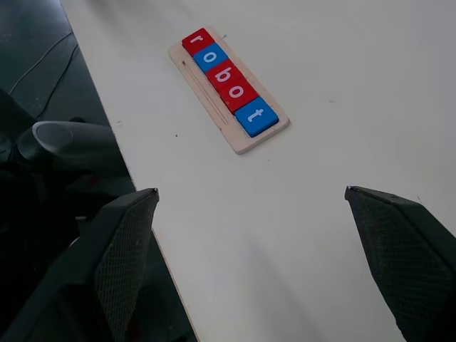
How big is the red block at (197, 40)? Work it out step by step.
True size ≈ 3.3 cm
Edge pixels: (185, 48), (209, 34)
Size in pixels = sqrt((209 - 185)^2 + (48 - 34)^2) = 28 px
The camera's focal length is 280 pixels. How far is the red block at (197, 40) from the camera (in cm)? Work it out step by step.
Depth = focal length * true size / size in pixels = 280 * 3.3 / 28 = 33.0 cm
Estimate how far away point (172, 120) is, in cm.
29.8
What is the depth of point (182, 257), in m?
0.236
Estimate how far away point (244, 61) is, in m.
0.309
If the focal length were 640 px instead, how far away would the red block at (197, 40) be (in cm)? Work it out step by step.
Depth = focal length * true size / size in pixels = 640 * 3.3 / 28 = 75.4 cm
